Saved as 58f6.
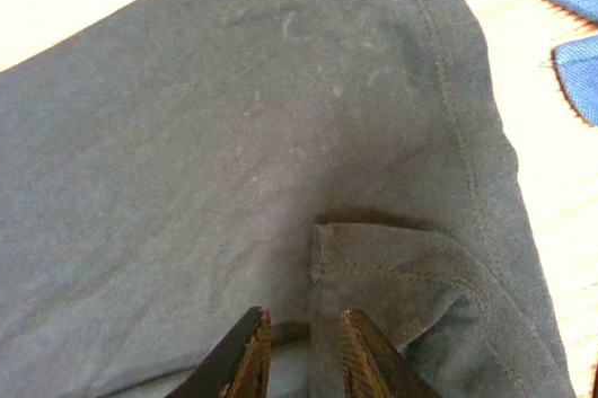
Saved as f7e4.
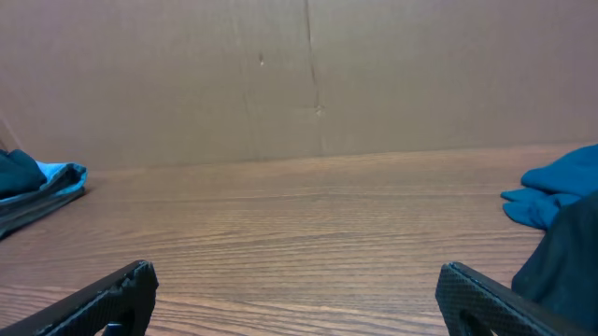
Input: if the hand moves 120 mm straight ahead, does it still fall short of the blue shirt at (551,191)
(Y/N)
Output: Y.
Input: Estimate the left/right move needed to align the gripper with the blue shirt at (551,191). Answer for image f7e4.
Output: Close to 332 mm to the right.
